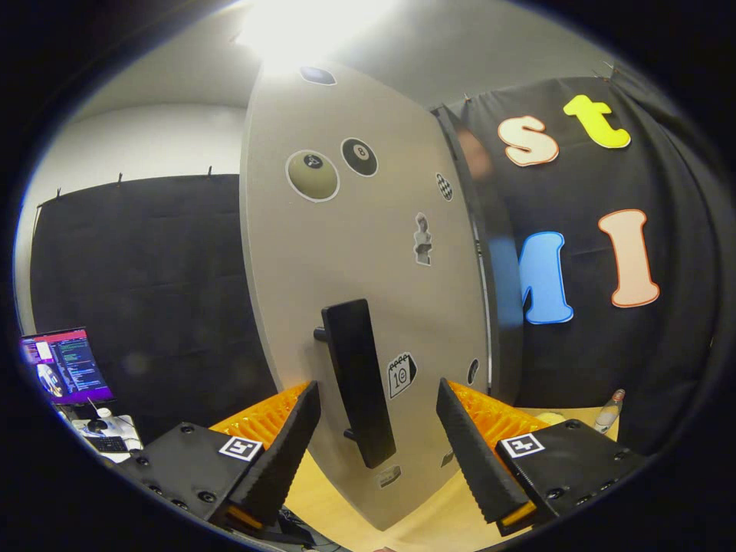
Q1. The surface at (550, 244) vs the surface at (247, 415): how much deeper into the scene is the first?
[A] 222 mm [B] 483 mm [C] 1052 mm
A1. B

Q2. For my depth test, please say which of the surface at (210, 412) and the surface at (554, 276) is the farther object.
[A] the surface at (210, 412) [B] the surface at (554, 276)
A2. A

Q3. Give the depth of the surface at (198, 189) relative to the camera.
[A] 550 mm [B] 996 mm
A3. B

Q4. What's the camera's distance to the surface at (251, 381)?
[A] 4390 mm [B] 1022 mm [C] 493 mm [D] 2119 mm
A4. B

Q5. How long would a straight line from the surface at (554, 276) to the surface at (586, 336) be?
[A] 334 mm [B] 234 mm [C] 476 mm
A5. B

